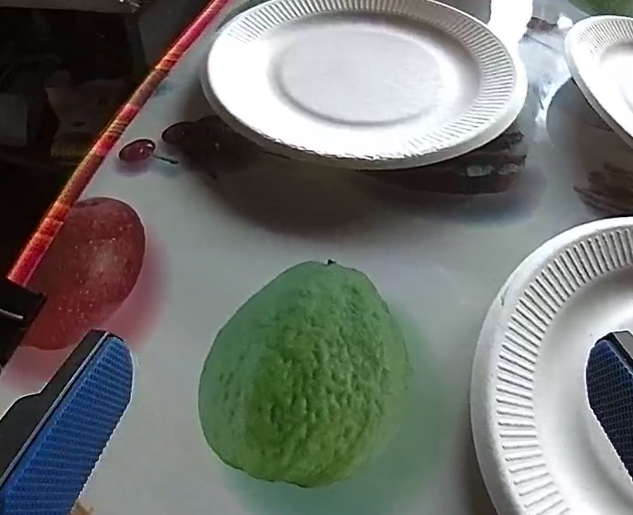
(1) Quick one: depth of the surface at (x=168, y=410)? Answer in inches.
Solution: 7.4 in
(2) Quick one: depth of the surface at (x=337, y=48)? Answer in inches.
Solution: 12.2 in
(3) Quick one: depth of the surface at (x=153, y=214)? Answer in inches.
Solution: 9.5 in
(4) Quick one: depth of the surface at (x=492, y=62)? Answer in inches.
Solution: 11.3 in
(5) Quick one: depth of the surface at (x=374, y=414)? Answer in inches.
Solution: 7.4 in
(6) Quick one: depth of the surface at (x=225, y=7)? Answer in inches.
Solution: 14.0 in
